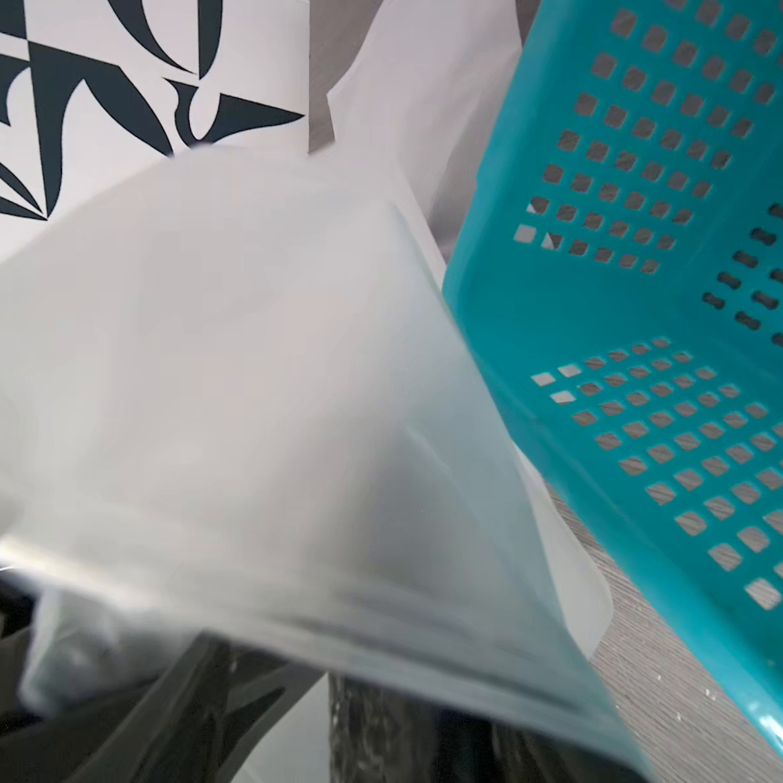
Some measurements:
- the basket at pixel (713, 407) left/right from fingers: Right 12.8 centimeters
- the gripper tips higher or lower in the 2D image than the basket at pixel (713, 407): Lower
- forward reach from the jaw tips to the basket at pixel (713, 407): 8.2 centimeters
